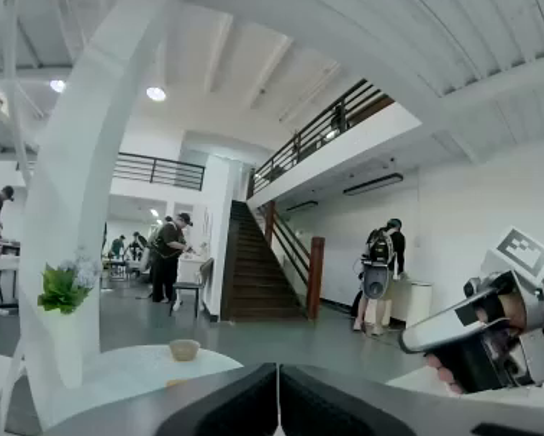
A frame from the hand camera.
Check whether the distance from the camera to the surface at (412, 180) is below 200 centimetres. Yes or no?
No
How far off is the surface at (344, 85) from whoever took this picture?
Approx. 4.457 metres
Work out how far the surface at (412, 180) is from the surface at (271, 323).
Approx. 3.070 metres
